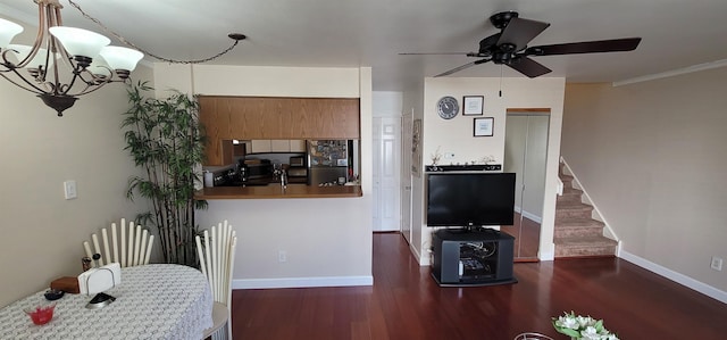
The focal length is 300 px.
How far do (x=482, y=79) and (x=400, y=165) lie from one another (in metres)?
1.89

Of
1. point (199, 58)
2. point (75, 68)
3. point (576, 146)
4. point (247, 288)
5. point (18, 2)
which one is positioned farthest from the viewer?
point (576, 146)

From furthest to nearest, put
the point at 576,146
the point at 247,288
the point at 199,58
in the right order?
the point at 576,146
the point at 247,288
the point at 199,58

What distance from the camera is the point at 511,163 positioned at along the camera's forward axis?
3818 mm

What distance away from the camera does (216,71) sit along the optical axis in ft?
9.59

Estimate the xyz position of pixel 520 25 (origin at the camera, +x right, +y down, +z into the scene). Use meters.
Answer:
(0.74, -0.68, 1.43)

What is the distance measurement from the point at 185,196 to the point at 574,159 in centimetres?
515

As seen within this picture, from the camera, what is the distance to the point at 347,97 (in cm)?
307

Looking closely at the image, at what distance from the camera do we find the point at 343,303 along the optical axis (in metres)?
2.91

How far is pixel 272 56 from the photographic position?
2.60m

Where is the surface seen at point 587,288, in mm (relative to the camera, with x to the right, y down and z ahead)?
(2378, 1252, 3215)

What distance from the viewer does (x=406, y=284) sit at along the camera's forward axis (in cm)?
330

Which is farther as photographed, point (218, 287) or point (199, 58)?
point (199, 58)

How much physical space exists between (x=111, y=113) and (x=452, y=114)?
3245mm

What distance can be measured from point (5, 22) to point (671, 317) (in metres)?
4.63

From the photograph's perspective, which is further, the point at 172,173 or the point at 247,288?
the point at 247,288

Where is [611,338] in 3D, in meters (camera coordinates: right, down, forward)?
(1.02, 0.69, 1.25)

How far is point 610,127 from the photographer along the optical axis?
4016 mm

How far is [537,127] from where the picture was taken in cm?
370

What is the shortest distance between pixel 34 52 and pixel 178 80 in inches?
73.4

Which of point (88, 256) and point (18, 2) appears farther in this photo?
point (88, 256)

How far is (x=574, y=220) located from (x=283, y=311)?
4.06 meters

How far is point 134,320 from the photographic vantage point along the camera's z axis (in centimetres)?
138
